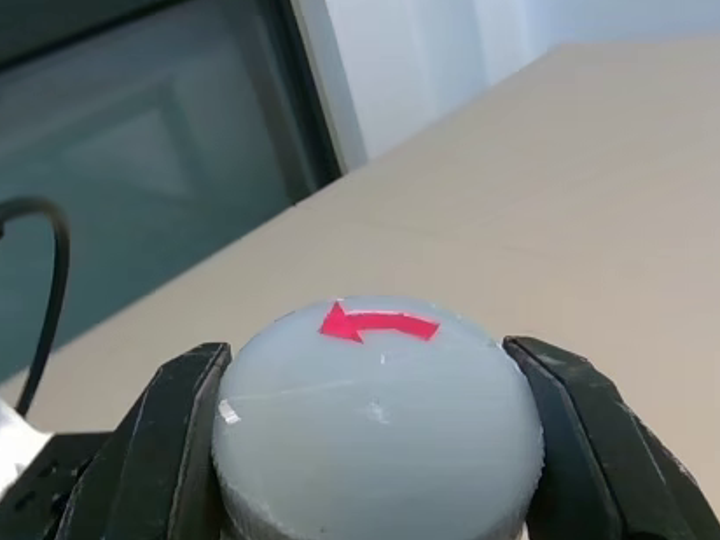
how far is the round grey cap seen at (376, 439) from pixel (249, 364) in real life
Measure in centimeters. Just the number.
2.5
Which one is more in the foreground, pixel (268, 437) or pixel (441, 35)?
pixel (268, 437)
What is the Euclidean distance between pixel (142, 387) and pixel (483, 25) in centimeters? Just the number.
82.6
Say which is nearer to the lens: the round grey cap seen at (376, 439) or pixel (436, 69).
round grey cap seen at (376, 439)
